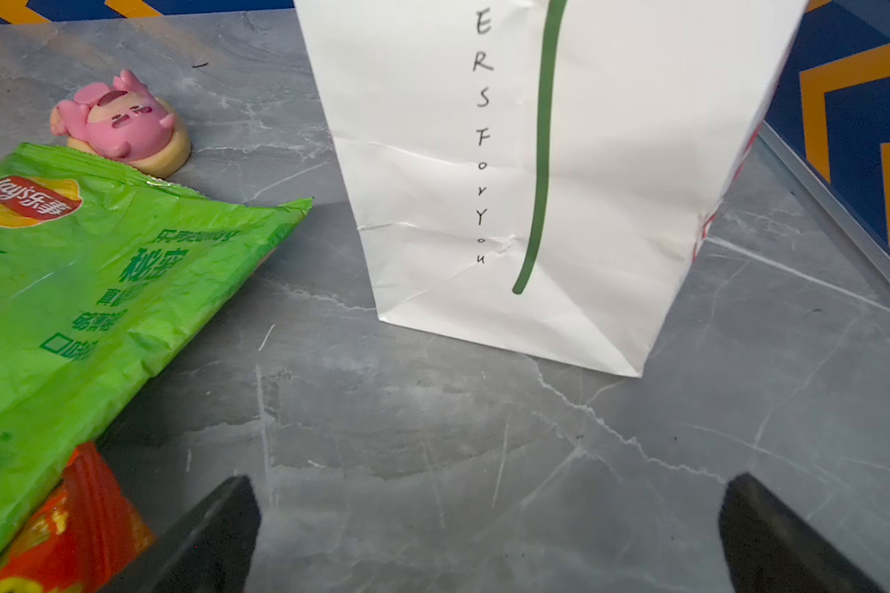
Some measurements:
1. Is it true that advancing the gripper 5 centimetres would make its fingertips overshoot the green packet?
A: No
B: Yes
A: No
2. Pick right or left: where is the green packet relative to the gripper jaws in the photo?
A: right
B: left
B: left
